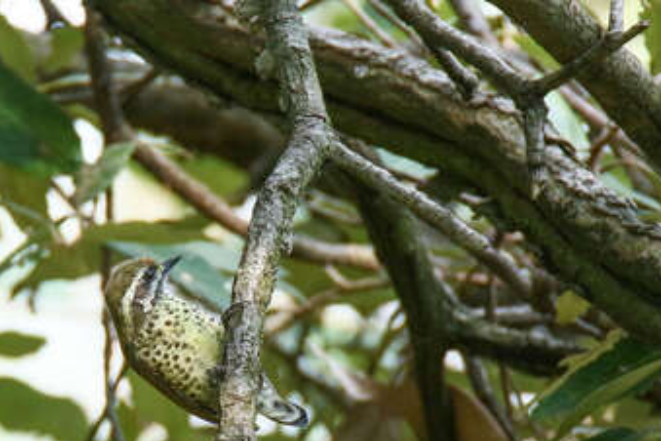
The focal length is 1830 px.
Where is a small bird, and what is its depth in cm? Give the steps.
Position in the image: (178, 342)
Edges: (110, 276), (303, 426)
Apparent size = √((303 − 110)² + (426 − 276)²) = 244 px
Physical size ≈ 8.3 cm
Depth = focal length × physical size ÷ apparent size = 1830 × 8.3 ÷ 244 = 62.3 cm
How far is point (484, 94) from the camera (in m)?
0.67
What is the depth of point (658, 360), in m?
0.68
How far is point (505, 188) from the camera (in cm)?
67.5
